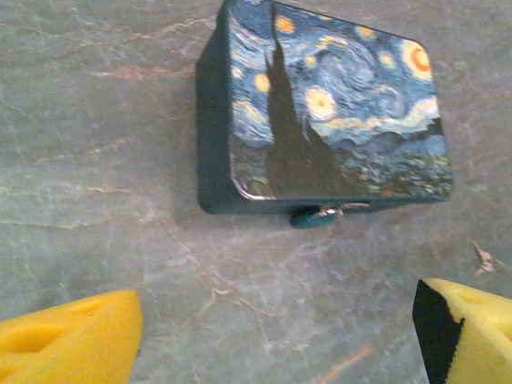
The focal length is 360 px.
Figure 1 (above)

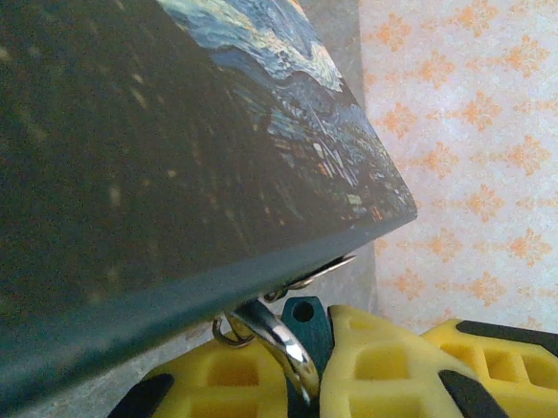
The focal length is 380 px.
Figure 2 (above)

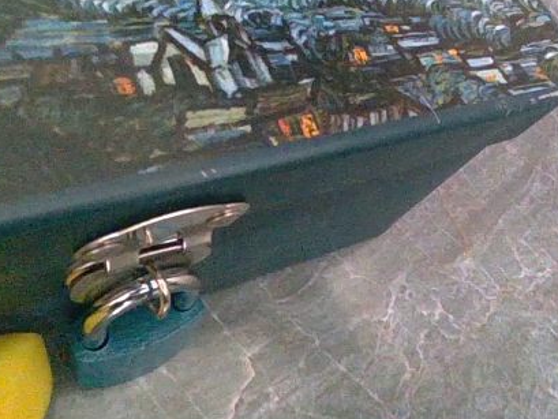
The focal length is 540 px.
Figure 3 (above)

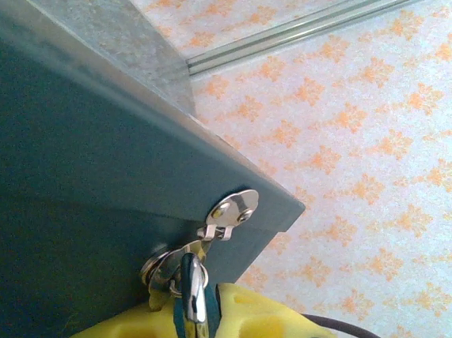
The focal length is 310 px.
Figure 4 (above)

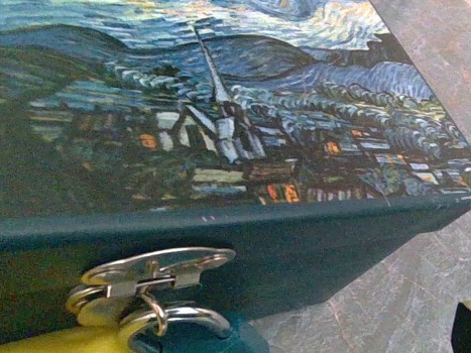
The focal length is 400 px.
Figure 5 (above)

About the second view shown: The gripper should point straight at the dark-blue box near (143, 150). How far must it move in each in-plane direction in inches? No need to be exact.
left 1 inch and up 2 inches
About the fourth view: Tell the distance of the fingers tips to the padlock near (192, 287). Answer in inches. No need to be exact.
1 inch
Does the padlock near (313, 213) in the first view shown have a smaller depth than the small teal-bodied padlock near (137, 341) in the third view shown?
no
